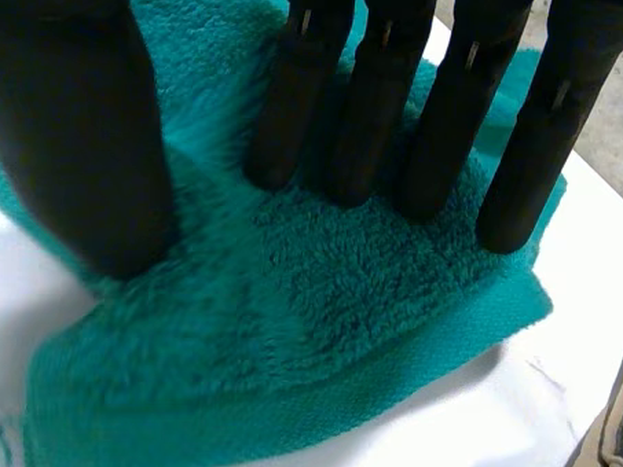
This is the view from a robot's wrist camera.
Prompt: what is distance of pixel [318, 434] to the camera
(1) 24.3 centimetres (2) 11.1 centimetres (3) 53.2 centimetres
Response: (2)

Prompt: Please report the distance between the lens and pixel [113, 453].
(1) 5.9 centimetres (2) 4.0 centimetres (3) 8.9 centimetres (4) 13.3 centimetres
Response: (3)

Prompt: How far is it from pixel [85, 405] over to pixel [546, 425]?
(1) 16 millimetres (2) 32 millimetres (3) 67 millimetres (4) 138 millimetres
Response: (4)

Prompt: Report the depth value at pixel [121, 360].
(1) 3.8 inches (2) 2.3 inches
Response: (1)

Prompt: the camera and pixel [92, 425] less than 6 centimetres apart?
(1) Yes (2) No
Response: (2)

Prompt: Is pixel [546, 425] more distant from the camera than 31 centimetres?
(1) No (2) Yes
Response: (1)

